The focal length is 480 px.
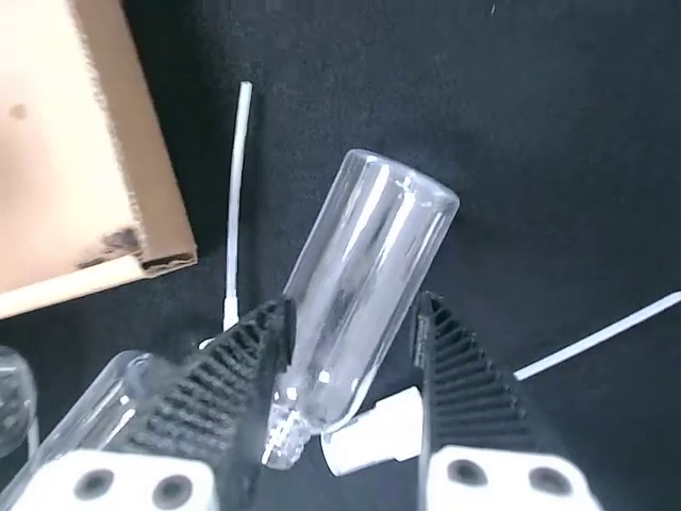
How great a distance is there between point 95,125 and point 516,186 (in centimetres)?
16.3

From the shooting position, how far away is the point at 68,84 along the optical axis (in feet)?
0.61

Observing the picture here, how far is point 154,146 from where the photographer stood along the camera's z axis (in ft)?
0.57

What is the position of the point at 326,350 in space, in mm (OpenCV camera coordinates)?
(-3, 32, 151)

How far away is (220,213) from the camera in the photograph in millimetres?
189

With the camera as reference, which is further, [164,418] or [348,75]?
[348,75]

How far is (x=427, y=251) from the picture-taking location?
0.491ft

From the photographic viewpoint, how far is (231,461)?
0.08 metres

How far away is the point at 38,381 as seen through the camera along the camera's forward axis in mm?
197

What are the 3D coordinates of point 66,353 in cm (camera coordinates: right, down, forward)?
(-10.8, 4.2, 19.6)

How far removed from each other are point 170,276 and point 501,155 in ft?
0.45

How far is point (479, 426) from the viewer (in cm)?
8.7

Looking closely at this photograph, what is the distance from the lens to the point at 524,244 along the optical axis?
7.30 inches

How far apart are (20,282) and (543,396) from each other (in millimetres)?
211

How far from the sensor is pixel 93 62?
0.14 metres

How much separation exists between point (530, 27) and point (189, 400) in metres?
0.17

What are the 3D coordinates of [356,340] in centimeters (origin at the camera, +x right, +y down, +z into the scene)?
(0.7, 2.8, 15.1)

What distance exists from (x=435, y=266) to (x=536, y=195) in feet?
0.15

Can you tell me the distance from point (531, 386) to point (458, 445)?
0.12 metres

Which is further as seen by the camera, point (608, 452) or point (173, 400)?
point (608, 452)
